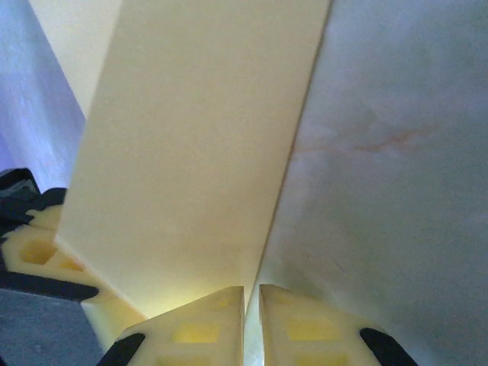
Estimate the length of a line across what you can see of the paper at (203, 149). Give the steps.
Physical span ≈ 5.2 cm
Edge pixels: (88, 118), (284, 171)
Span in the image = √((284 - 88)² + (171 - 118)²) = 203 px
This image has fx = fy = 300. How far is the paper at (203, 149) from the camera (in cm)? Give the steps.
Depth = focal length · physical span / span in the image = 300 · 5.2 / 203 = 7.7 cm
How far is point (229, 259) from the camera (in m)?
0.092
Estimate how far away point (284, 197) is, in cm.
7.9
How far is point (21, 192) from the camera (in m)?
0.136
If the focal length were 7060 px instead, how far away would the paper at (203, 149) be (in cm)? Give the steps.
Depth = focal length · physical span / span in the image = 7060 · 5.2 / 203 = 180.8 cm
